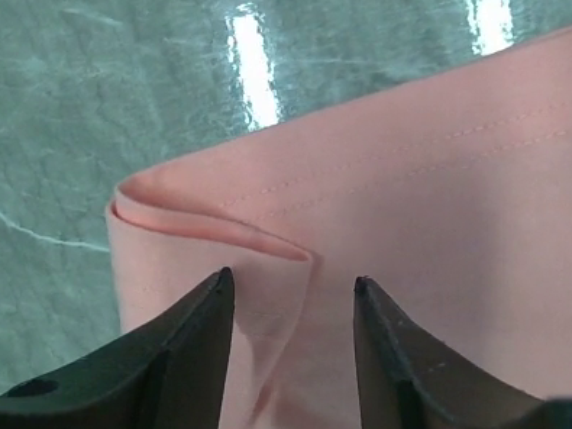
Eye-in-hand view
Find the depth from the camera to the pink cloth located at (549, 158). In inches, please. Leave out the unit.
5.5
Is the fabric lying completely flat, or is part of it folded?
Part of it is folded over at its left end.
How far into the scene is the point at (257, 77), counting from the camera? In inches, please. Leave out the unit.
6.2
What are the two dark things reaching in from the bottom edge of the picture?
gripper fingers
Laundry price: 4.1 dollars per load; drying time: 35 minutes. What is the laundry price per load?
The laundry price is 4.1 dollars per load.
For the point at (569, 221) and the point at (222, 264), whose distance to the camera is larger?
point at (222, 264)
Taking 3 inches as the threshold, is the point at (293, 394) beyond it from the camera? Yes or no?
Yes.
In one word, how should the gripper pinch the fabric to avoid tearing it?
Gently
